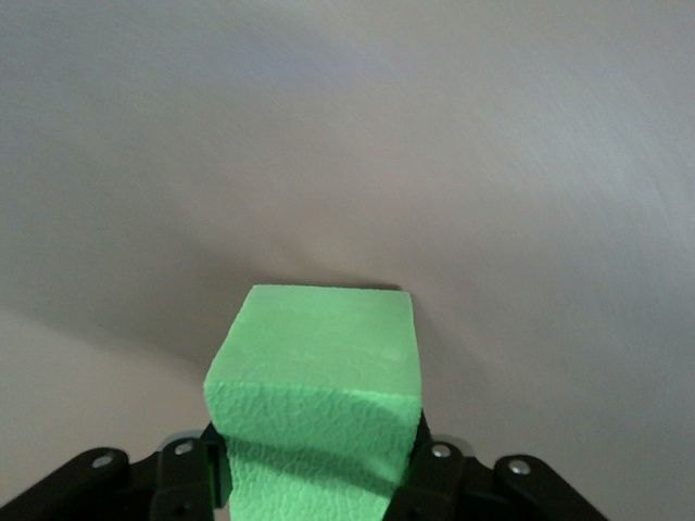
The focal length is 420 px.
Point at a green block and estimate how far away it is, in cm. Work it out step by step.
Location: (312, 382)
Edges: (207, 403), (420, 403)
Size in the image = 420 − 207 = 213 px
Actual size ≈ 5.7 cm
Distance = focal length × actual size / size in the image = 420 × 5.7 / 213 = 11.2 cm
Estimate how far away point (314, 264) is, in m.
0.162
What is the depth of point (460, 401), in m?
0.179
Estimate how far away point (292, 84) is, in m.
0.141
